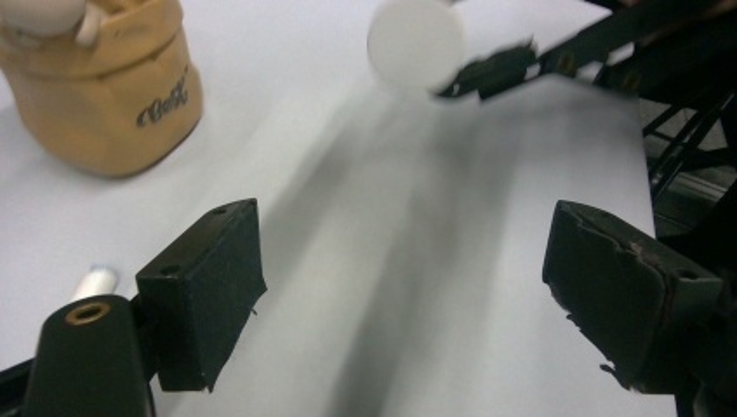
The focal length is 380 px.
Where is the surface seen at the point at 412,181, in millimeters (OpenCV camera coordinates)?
(26, -16, 223)

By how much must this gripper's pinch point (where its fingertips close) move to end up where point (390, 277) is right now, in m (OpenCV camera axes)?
(0.001, 0.026, 0.073)

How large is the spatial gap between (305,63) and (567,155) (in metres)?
0.19

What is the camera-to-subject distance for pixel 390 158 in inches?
9.07

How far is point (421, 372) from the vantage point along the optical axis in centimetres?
16.3

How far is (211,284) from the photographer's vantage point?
0.07 m

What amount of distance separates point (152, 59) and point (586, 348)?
9.54 inches

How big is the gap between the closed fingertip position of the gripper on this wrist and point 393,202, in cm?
10.0

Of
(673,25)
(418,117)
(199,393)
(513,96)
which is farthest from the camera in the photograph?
(513,96)

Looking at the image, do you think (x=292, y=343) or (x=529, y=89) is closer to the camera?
(x=292, y=343)

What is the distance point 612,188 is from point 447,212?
4.70 inches

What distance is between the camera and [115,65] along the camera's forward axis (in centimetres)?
15.4

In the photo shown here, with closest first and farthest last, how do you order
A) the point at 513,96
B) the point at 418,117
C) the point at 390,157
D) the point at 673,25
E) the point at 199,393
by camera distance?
the point at 673,25 < the point at 199,393 < the point at 390,157 < the point at 418,117 < the point at 513,96

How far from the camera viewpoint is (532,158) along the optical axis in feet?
0.82

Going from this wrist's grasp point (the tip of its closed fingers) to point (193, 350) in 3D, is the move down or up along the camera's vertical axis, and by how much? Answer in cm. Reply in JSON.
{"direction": "down", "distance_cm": 1.8}

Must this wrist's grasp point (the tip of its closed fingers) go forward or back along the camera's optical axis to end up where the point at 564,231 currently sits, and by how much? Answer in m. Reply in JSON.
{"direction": "back", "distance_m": 0.025}

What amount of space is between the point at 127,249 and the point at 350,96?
161mm

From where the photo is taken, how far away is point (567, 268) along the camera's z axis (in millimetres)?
88

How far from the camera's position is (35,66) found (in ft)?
0.47

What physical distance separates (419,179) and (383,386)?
11.6cm

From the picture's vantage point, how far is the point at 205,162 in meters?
0.21

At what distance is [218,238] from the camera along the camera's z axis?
0.256ft

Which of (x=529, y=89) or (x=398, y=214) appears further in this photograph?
(x=529, y=89)

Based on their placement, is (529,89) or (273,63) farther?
(529,89)

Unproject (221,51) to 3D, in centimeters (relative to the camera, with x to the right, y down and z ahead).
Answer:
(-10.4, -11.2, 26.6)

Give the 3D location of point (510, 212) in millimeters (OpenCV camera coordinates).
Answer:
(83, 2, 221)

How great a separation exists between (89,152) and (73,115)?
0.02 metres
